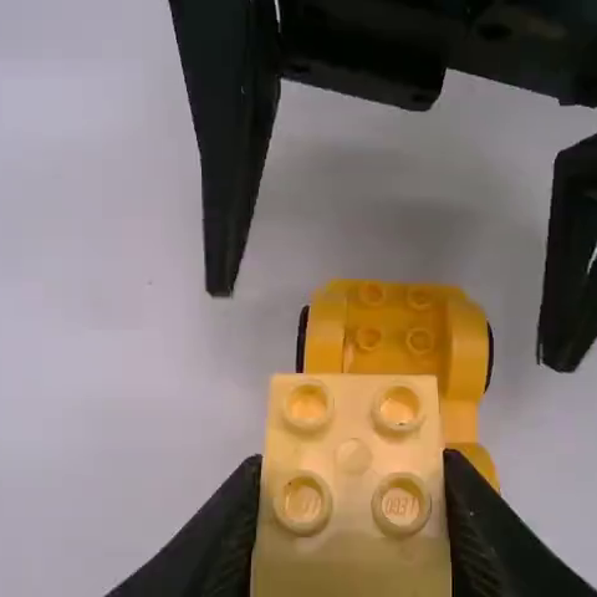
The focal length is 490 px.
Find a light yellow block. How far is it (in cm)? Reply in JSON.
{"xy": [353, 503], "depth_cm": 8.0}
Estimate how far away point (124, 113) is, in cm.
23.5
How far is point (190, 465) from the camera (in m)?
0.157
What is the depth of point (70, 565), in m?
0.142
